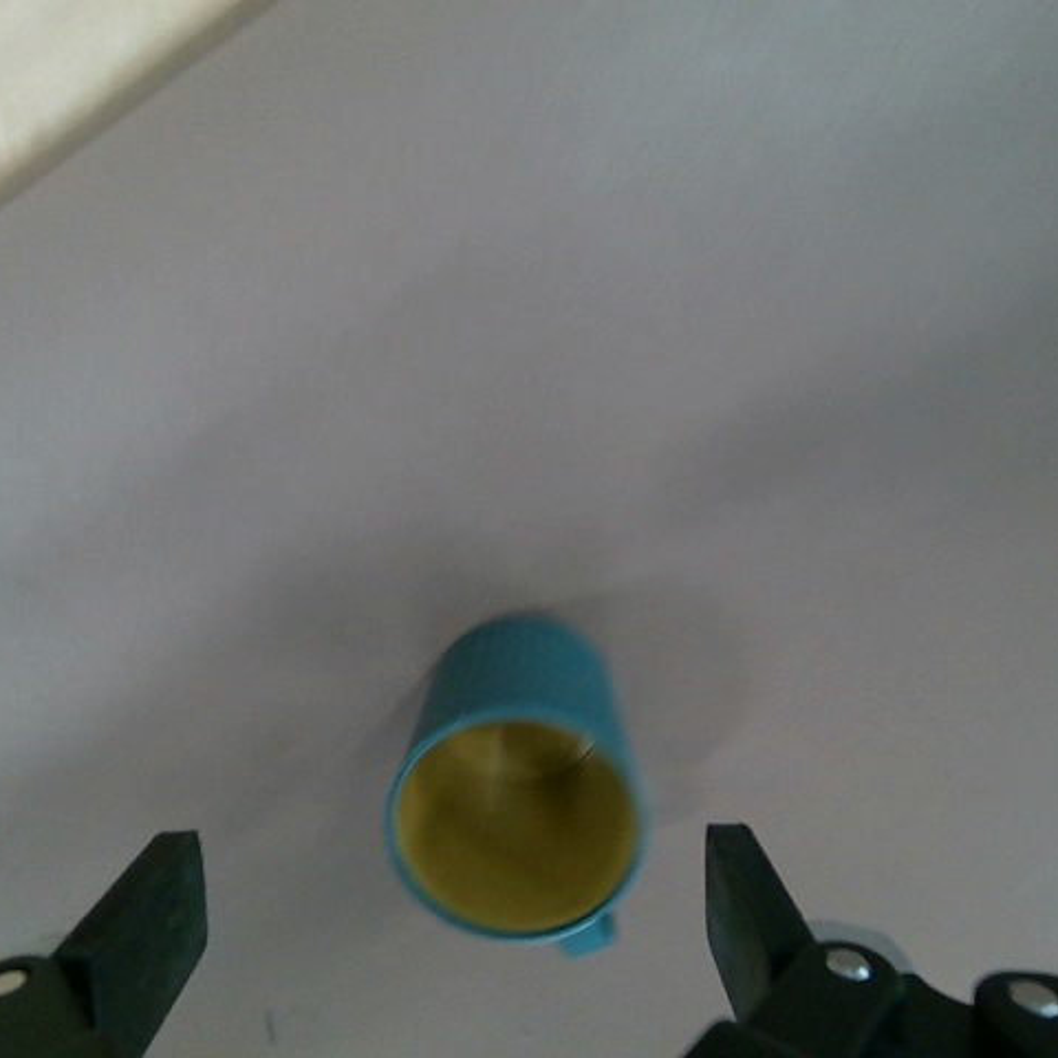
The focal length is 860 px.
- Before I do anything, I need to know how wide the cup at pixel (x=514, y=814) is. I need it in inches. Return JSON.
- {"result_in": 3.2}
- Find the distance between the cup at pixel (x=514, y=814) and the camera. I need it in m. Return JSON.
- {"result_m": 0.319}
